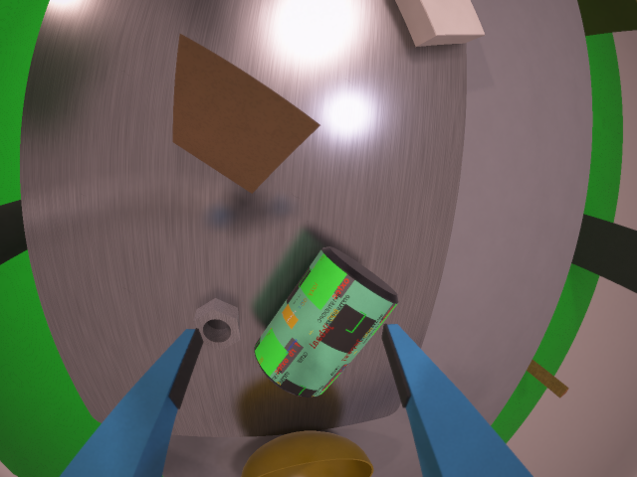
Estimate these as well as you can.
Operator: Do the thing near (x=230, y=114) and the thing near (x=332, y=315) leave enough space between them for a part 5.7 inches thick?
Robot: No
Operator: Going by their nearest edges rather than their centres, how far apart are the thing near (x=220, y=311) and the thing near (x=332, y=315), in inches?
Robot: 0.6 inches
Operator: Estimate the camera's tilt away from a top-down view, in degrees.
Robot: 21 deg
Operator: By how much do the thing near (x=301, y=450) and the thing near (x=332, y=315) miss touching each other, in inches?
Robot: 3.9 inches
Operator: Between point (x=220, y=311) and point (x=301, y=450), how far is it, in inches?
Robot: 7.2 inches
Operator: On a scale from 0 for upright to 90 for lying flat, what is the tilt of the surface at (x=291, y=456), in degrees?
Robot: 5 deg
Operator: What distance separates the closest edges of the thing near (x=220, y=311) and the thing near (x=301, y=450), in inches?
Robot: 5.7 inches
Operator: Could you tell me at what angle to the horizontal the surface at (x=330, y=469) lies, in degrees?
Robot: 52 deg
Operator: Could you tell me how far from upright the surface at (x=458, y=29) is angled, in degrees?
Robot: 88 deg
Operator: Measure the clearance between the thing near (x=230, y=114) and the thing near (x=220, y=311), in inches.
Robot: 3.8 inches
